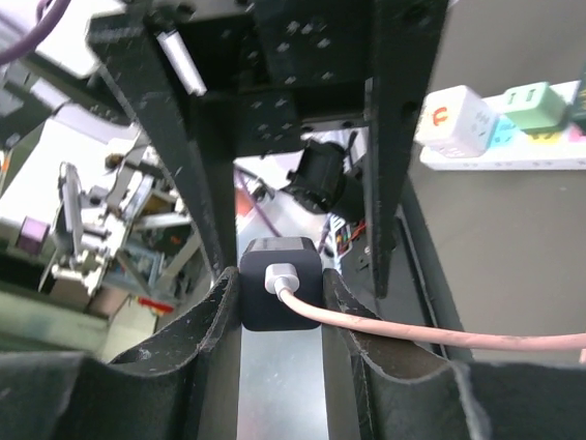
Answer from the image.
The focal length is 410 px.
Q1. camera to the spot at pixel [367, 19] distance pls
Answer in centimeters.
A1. It's 13.5 cm away.

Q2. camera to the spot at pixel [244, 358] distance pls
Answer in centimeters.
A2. It's 75.5 cm away.

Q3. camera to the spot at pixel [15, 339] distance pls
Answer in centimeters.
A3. It's 420.0 cm away.

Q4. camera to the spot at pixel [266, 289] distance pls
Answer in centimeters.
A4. It's 12.9 cm away.

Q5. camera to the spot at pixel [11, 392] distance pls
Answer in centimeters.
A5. It's 3.2 cm away.

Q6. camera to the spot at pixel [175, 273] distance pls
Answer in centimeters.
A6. It's 394.0 cm away.

